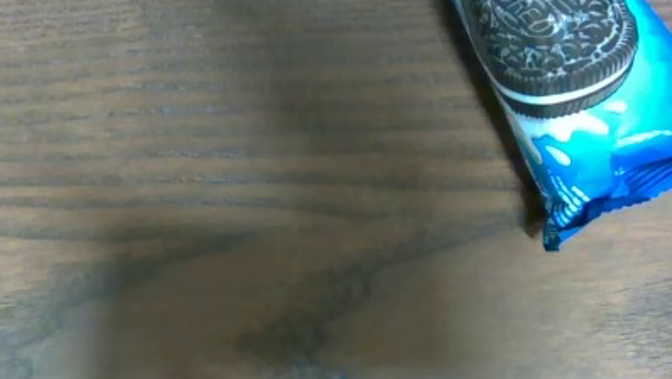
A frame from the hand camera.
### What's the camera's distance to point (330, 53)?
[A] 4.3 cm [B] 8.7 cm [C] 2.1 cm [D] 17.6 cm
[D]

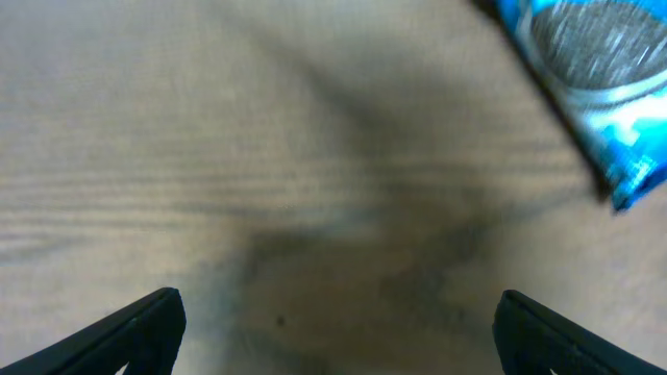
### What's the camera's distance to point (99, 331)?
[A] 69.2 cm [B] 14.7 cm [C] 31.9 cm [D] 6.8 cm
[D]

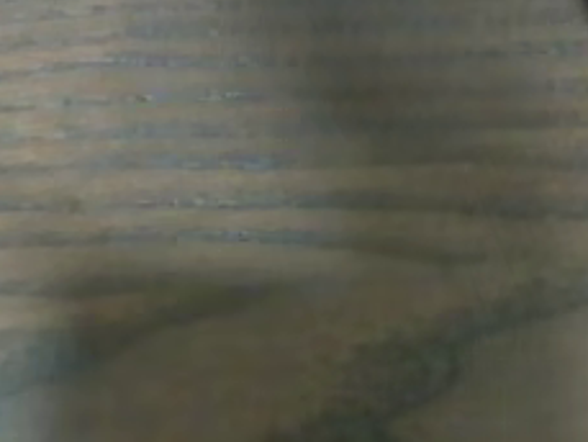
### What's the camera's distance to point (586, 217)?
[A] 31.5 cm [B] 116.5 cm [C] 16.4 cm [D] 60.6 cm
[C]

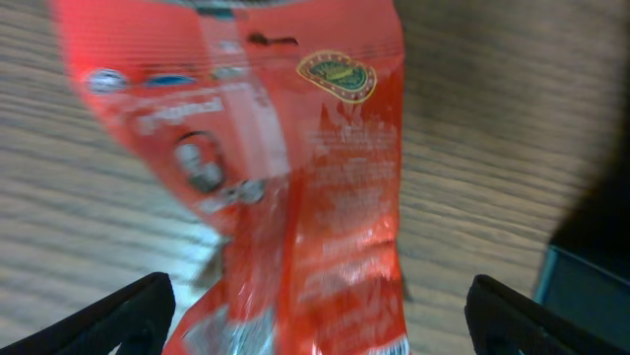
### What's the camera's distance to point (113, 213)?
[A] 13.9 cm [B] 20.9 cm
[A]

